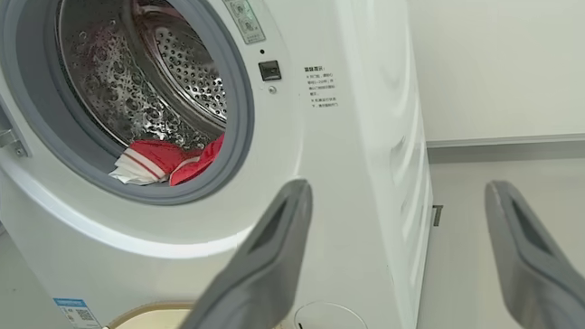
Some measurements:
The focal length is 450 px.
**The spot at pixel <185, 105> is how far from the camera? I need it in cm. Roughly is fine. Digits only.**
74

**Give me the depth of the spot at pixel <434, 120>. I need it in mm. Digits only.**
1127

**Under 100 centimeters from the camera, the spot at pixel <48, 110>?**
Yes

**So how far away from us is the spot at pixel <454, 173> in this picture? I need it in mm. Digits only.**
1166

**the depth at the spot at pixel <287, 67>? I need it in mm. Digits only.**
508

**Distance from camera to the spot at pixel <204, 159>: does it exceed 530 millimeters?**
Yes

